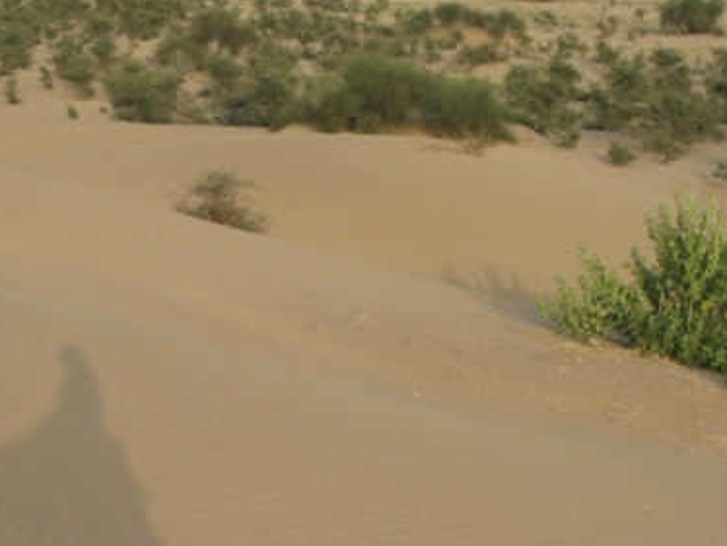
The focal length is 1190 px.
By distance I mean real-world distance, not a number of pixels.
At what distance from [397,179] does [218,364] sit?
11.8 meters

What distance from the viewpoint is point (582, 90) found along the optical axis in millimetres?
33668

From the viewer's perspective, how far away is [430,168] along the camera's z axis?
69.8 feet

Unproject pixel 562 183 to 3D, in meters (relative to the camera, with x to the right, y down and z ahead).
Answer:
(3.57, -1.59, 21.40)

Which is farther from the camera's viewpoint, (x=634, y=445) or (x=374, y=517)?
(x=634, y=445)

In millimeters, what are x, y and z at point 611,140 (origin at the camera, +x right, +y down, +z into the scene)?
(5797, -3077, 27962)

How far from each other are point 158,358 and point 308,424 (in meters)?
1.55

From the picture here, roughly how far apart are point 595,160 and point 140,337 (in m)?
17.5

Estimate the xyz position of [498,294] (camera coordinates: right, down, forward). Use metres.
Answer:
(1.91, 0.31, 16.74)

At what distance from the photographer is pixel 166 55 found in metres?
35.9

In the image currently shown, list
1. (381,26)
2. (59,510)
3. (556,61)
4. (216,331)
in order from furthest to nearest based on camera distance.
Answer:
(381,26), (556,61), (216,331), (59,510)

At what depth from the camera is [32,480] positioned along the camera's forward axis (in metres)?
6.34

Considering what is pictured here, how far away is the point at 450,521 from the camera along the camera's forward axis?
665 centimetres

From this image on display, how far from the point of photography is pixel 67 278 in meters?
12.4

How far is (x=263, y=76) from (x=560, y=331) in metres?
16.3

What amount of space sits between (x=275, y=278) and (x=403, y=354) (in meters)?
2.82

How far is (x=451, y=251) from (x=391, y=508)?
11904mm

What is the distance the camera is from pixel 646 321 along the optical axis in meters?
11.7

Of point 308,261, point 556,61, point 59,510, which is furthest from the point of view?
point 556,61

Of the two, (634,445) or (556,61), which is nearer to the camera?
(634,445)

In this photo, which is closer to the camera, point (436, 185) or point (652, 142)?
point (436, 185)

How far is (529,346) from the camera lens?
11836 mm

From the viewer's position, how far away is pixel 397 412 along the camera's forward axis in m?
8.92
